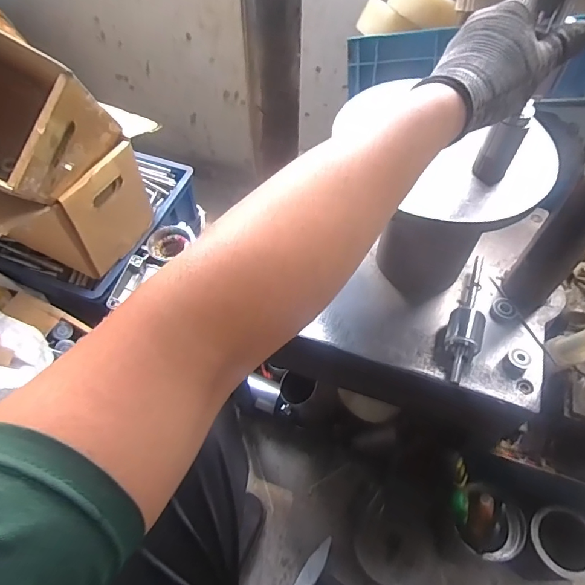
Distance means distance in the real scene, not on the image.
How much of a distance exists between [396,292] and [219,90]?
0.90 meters

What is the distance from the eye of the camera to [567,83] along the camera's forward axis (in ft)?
2.18

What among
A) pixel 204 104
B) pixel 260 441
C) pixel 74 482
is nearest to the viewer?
pixel 74 482

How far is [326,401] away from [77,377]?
769mm

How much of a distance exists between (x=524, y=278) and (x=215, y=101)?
1028mm

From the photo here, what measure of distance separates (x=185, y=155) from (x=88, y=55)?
0.37m

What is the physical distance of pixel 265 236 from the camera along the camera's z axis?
9.59 inches

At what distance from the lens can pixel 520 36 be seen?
32.9 cm

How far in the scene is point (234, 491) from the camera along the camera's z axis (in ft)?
1.74

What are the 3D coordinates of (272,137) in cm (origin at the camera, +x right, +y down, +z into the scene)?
(-2.5, -19.6, 55.0)

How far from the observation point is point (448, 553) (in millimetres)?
817

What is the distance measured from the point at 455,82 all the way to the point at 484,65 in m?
0.03

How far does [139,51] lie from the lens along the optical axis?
120.4 centimetres

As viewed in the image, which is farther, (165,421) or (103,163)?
(103,163)

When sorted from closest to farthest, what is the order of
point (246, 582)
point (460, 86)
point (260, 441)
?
point (460, 86)
point (246, 582)
point (260, 441)

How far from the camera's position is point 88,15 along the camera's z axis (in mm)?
1153

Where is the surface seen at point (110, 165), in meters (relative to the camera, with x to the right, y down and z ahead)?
(-0.317, -0.221, 0.759)

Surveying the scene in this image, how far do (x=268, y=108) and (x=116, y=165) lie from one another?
37.7 cm

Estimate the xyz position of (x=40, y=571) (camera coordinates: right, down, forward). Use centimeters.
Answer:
(-10.1, 11.2, 17.5)

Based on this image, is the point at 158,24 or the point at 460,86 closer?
the point at 460,86

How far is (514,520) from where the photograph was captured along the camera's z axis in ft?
2.39

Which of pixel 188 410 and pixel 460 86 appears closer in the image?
pixel 188 410

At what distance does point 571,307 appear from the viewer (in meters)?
0.73
